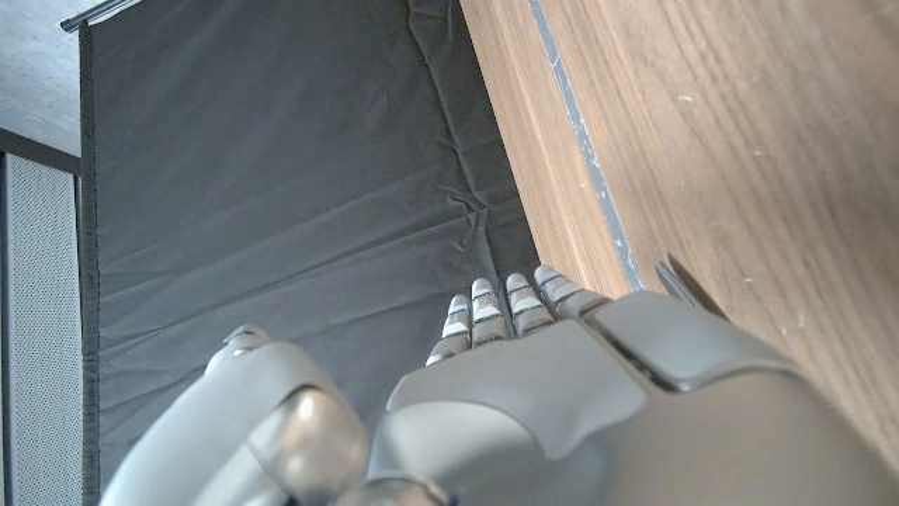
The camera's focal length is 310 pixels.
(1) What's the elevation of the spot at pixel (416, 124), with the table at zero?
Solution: Measured up from the table, the spot at pixel (416, 124) is at 14.0 cm.
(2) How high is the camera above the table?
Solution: The camera is 12.5 cm above the table.
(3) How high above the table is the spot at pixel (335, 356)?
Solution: The spot at pixel (335, 356) is 36.9 cm above the table.
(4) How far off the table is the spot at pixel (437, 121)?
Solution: Measured up from the table, the spot at pixel (437, 121) is at 10.1 cm.
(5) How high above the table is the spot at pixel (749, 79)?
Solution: The spot at pixel (749, 79) is 0.0 cm above the table.
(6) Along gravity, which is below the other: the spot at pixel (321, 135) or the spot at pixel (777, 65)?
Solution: The one that's lower is the spot at pixel (777, 65).
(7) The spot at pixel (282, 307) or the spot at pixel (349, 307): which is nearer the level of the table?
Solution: Of the spot at pixel (282, 307) and the spot at pixel (349, 307), the spot at pixel (349, 307) is lower.
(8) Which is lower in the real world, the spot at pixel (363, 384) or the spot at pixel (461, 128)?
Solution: The one that's lower is the spot at pixel (461, 128).
